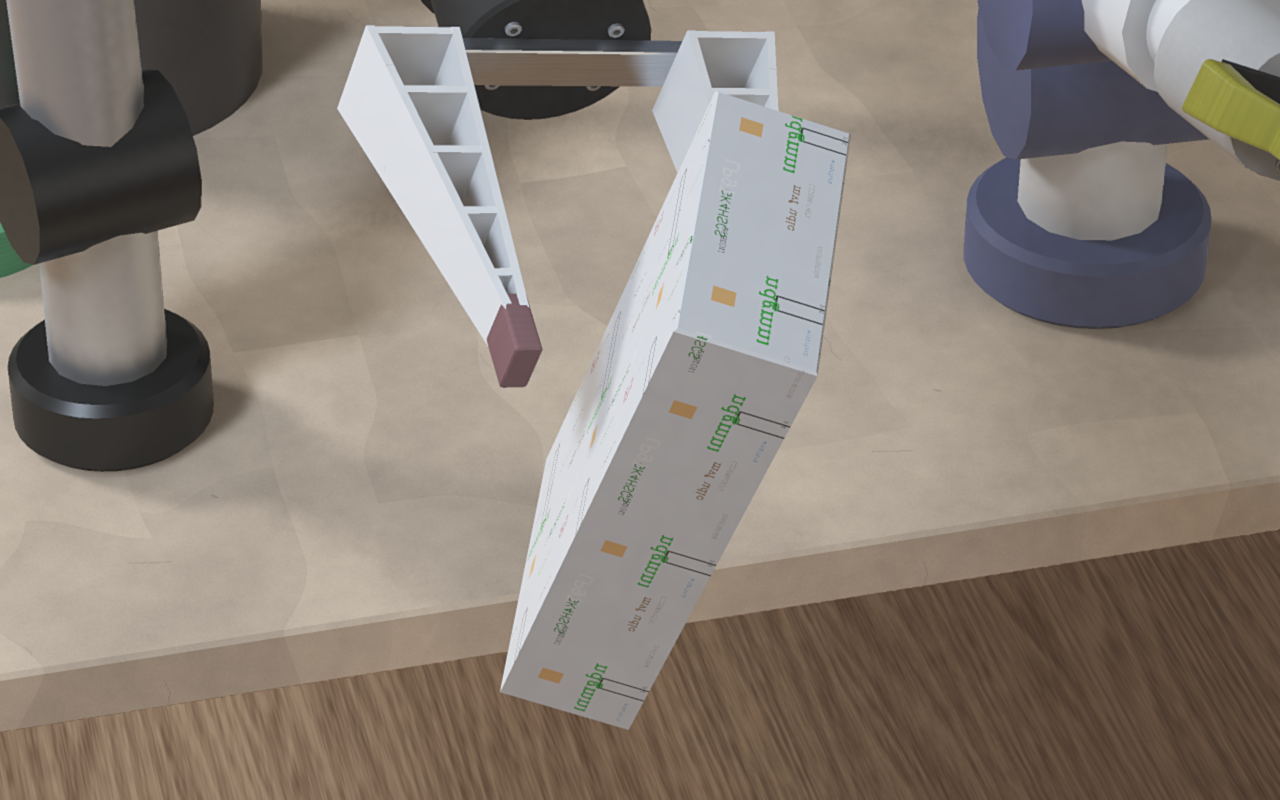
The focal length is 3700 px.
**Question:** Which is nearer in depth, the box at (679, 409) or pixel (1058, 377)?
**Answer:** The box at (679, 409)

**Question:** Camera-to-pixel (921, 562) range (metres)? No need to be exact.
**Answer:** Roughly 1.6 m

**Question:** Roughly how far is the box at (679, 409) from pixel (580, 49) in the actual scene (metres)? No need to be exact.
**Answer:** Roughly 0.2 m

